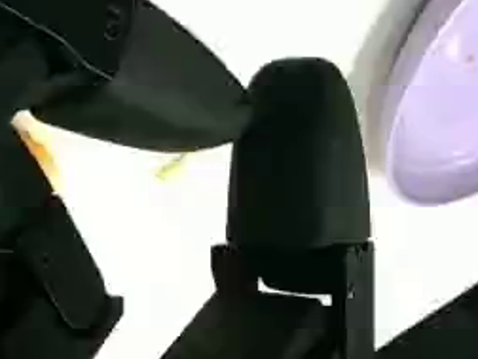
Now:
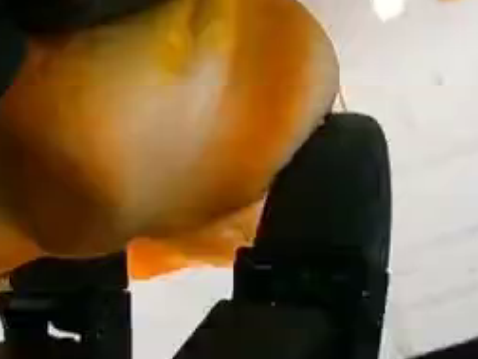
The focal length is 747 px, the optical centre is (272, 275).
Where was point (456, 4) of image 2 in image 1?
[163, 176]
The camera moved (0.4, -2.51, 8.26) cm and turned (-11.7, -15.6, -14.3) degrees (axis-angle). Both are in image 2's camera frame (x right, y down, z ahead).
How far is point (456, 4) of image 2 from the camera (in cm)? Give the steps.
In image 1: (163, 176)
Lens distortion: small
Corrected for the turn = (163, 176) rotated by (11.7, 15.6, 14.3) degrees = (415, 15)
Parallax in x = 415 - 456 = -41 px
Pixels from centre = 415 - 272 = 143 px
Depth = (focal length * move right - pixels from centre * move ahead) / parallax = (747 * 0.4 - 143 * 8.26) / (-41) = (298.8 - 1181.18) / (-41) = -882.38 / (-41) = 21.5 cm
